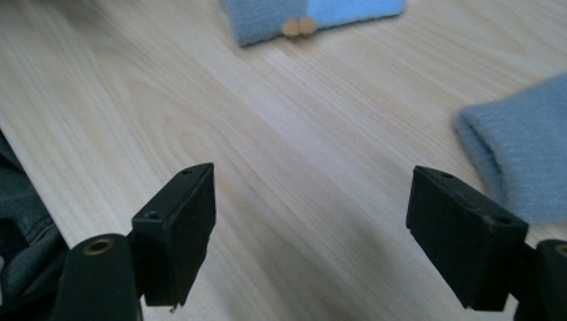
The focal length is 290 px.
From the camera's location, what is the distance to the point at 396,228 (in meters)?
0.125

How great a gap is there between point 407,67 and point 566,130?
7.4cm

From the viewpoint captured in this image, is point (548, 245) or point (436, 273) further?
point (436, 273)

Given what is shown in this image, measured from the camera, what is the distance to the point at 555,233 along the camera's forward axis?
0.392 ft

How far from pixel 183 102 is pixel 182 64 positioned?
0.027m

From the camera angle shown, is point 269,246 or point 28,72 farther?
point 28,72

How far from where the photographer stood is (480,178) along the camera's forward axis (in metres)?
0.132

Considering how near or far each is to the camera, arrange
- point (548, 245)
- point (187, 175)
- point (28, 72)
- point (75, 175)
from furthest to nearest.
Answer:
point (28, 72) → point (75, 175) → point (187, 175) → point (548, 245)

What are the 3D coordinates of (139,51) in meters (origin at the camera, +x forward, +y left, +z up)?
(0.178, 0.088, 0.068)

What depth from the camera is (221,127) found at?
152 millimetres

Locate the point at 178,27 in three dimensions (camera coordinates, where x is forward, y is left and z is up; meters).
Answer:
(0.185, 0.067, 0.086)

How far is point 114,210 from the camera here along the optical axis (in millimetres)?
136

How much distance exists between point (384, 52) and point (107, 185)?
0.537 feet

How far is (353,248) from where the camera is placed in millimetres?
123

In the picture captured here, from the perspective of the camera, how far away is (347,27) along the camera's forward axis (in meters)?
0.175

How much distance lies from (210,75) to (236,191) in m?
0.073

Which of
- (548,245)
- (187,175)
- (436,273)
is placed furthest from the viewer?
(436,273)

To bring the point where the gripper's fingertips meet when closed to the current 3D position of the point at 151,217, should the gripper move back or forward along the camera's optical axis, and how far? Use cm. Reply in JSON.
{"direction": "back", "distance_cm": 4.8}

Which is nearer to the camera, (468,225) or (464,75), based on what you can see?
(468,225)

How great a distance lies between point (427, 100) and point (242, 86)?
0.099 meters

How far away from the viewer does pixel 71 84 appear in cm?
17.0

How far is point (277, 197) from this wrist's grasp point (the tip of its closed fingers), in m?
0.026

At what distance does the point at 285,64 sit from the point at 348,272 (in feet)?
0.375

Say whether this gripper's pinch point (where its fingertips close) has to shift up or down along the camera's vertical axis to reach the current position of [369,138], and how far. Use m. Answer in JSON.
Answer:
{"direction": "up", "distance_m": 0.020}

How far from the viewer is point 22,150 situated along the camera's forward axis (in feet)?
0.498

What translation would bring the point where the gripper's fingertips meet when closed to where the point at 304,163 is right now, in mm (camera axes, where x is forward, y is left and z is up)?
(28, -2, 7)

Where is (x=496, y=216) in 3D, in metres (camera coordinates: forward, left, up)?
(0.065, -0.049, -0.012)
